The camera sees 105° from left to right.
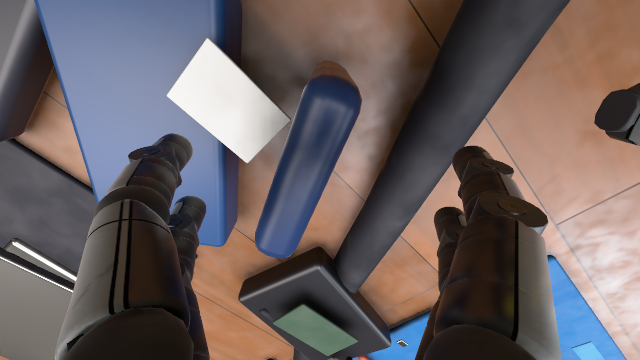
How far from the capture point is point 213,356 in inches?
17.62

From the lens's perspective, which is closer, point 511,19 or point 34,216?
point 511,19

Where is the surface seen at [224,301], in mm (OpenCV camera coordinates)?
(-143, 182, 371)

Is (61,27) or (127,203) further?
(61,27)

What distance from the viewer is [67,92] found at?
0.18 metres

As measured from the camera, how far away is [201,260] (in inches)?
12.99

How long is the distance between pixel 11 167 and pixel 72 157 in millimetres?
63

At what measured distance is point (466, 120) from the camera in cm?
16.5

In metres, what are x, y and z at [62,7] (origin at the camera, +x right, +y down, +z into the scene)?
(-0.160, -0.107, 0.154)

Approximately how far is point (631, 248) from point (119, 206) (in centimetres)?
49.8

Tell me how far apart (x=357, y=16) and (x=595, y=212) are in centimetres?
33.4

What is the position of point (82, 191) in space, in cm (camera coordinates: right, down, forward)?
(-26.0, 1.3, 27.2)

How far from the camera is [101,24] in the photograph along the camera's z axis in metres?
0.16

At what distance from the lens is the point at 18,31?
175 millimetres

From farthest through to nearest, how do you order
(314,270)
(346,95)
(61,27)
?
(314,270), (61,27), (346,95)

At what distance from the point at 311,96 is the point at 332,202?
0.18 m

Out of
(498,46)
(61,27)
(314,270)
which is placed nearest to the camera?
(498,46)

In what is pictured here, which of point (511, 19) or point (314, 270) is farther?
point (314, 270)

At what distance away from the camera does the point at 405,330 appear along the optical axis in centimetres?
37.2

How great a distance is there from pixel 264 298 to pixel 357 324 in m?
0.13

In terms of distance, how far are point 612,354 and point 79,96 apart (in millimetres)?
747

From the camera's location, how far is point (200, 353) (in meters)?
0.07

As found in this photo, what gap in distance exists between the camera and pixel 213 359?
453mm
